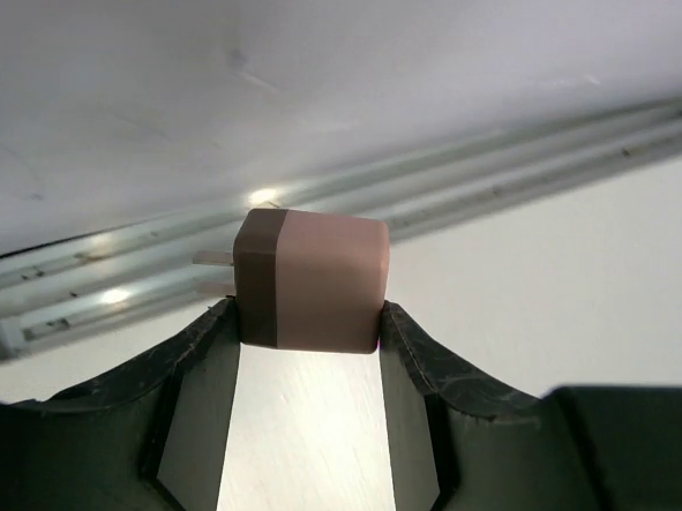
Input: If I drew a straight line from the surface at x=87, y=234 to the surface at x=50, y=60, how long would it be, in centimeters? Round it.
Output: 15 cm
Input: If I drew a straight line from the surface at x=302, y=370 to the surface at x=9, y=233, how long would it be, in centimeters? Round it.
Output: 20 cm
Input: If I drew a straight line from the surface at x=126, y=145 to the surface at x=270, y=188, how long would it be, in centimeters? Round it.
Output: 11 cm
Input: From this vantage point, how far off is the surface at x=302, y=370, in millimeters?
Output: 303 mm
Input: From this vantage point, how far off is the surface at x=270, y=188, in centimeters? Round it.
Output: 31 cm
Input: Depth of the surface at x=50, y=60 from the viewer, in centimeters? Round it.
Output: 16 cm
